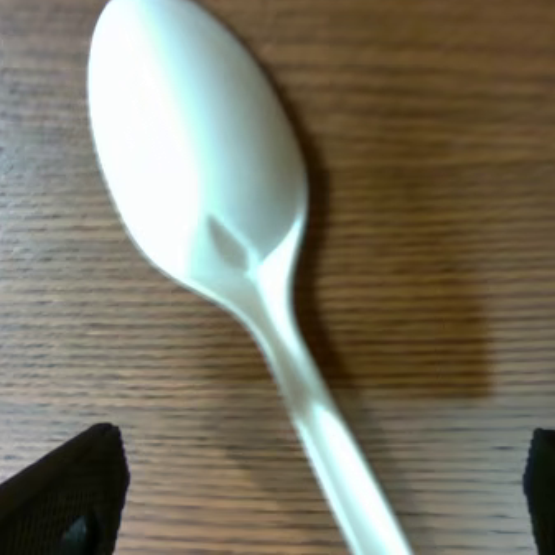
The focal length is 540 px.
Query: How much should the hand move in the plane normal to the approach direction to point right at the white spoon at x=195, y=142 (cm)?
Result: 2.3 to the left, then 5.0 up
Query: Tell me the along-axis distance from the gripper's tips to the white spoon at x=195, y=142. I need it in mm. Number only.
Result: 24
